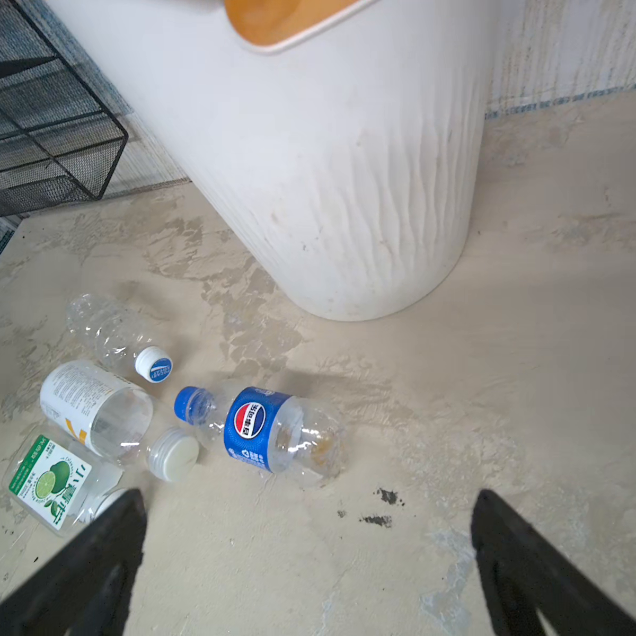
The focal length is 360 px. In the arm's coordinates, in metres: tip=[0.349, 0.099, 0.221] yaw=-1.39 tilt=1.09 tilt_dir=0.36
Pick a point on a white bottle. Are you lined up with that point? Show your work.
White bottle: pixel (108, 414)
Spot straight below the gripper: (405, 556)
Gap right in the picture ≈ -0.247 m
Gap up in the picture ≈ 0.103 m
Picture right, in the arm's axes = (cos(yaw), sin(yaw)) = (cos(-1.39), sin(-1.39)) = (0.180, -0.984)
Picture up, in the arm's axes = (-sin(yaw), cos(yaw)) = (0.984, 0.180)
Move = gap right × picture right + gap up × picture up = -0.247 × (0.180, -0.984) + 0.103 × (0.984, 0.180) = (0.057, 0.262) m
New position = tip + move = (0.349, 0.099) + (0.057, 0.262) = (0.406, 0.361) m
Length of the move = √(0.057² + 0.262²) = 0.268 m
Lined up (within 0.02 m)? 0.268 ≥ 0.02, so no
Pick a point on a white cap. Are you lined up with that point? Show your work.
White cap: pixel (175, 449)
Spot straight below the gripper: (405, 556)
Gap right in the picture ≈ -0.172 m
Gap up in the picture ≈ 0.070 m
Picture right, in the arm's axes = (cos(yaw), sin(yaw)) = (cos(-1.39), sin(-1.39)) = (0.180, -0.984)
Picture up, in the arm's axes = (-sin(yaw), cos(yaw)) = (0.984, 0.180)
Move = gap right × picture right + gap up × picture up = -0.172 × (0.180, -0.984) + 0.070 × (0.984, 0.180) = (0.038, 0.182) m
New position = tip + move = (0.349, 0.099) + (0.038, 0.182) = (0.387, 0.281) m
Length of the move = √(0.038² + 0.182²) = 0.186 m
Lined up (within 0.02 m)? 0.186 ≥ 0.02, so no
